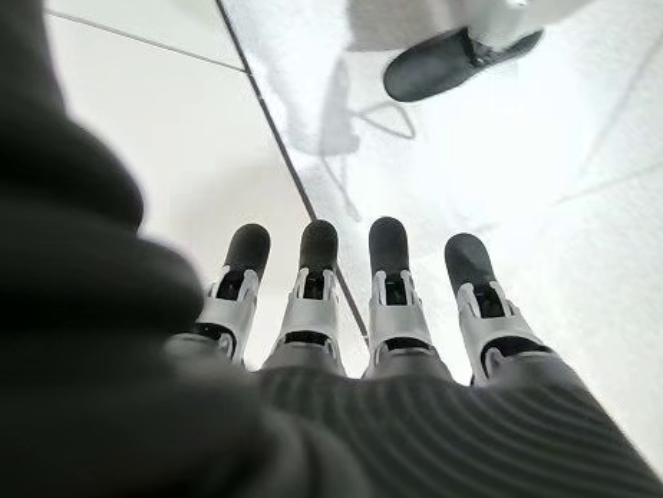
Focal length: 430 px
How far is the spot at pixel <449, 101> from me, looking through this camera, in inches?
20.8 inches
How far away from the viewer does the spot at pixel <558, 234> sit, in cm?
54.2 centimetres
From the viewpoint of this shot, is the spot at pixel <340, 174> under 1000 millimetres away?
Yes
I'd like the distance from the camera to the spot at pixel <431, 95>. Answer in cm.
51.8 centimetres
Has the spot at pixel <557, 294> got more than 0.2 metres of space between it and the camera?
Yes
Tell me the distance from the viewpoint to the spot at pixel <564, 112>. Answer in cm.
50.6 centimetres
